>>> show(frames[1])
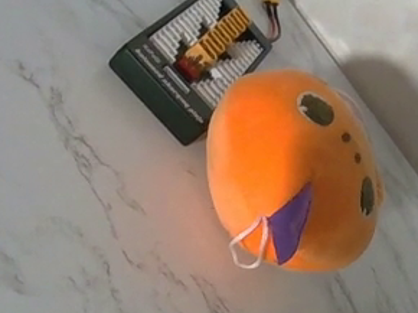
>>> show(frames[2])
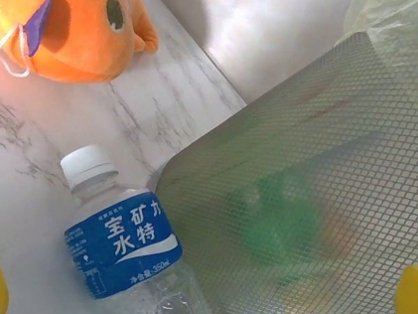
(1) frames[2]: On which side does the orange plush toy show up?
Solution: left
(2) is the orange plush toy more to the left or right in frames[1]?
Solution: right
